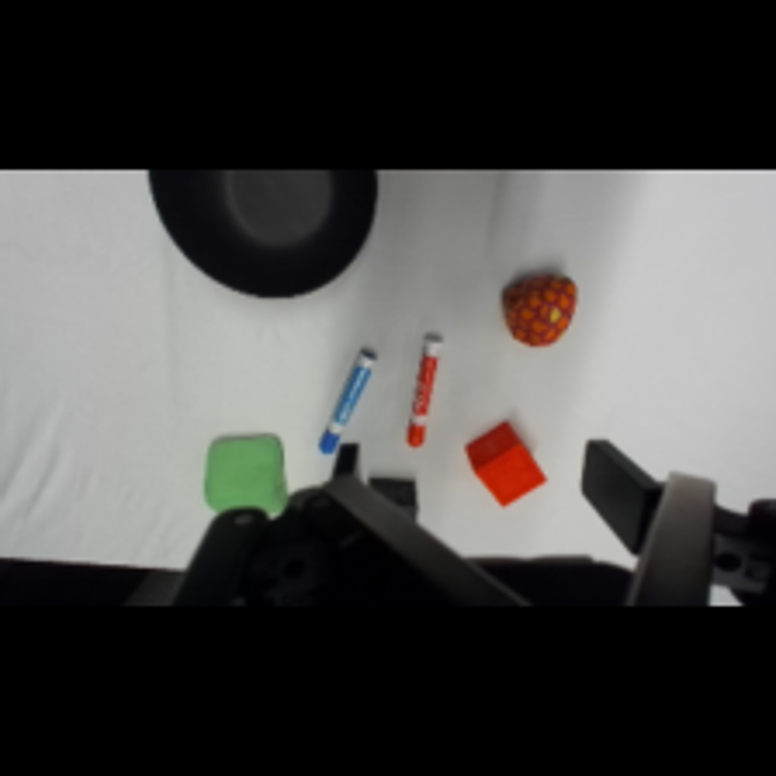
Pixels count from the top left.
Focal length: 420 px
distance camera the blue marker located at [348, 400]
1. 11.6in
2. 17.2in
2
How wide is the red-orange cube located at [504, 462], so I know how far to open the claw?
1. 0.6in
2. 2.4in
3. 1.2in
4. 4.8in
2
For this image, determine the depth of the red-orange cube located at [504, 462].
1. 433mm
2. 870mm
1
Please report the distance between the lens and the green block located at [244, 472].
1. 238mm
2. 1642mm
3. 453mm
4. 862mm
3
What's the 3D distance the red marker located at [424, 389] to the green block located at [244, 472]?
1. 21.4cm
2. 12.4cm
1
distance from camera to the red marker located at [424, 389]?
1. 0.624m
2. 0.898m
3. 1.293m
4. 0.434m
4
